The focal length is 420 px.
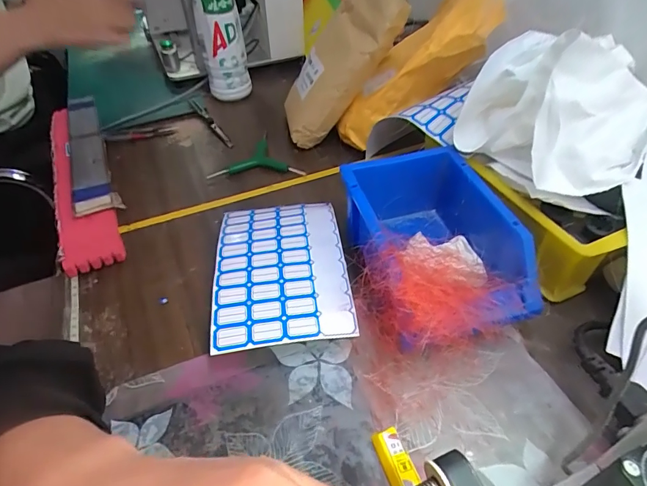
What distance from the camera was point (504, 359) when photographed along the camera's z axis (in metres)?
0.343

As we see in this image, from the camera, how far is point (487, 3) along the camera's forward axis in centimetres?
46.8

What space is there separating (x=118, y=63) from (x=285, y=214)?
0.586 m

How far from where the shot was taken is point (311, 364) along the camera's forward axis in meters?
0.344

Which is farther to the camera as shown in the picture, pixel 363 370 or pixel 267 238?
pixel 267 238

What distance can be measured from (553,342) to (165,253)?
15.18 inches

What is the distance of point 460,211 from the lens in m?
0.414

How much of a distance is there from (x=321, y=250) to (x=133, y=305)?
0.186m

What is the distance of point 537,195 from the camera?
35.1 cm

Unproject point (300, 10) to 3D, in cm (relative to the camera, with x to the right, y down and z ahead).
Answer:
(-4.1, -41.2, 73.9)

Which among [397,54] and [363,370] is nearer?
[363,370]

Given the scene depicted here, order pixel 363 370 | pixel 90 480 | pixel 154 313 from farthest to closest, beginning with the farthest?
pixel 154 313 > pixel 363 370 > pixel 90 480

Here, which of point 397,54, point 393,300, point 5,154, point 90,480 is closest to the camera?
point 90,480

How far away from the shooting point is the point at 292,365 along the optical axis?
0.344 metres

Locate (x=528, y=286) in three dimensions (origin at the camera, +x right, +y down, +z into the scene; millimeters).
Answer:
(165, 35, 333)

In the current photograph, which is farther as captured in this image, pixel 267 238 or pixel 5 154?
pixel 5 154

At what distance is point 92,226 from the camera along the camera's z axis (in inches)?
18.24

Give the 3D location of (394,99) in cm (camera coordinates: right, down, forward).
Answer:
(9.0, -18.2, 52.7)

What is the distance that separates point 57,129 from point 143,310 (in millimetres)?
384

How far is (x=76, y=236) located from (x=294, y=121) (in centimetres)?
29.6

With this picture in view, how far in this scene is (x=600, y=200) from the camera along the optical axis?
0.355 metres

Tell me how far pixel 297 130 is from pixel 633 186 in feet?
1.244

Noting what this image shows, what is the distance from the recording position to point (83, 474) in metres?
0.166
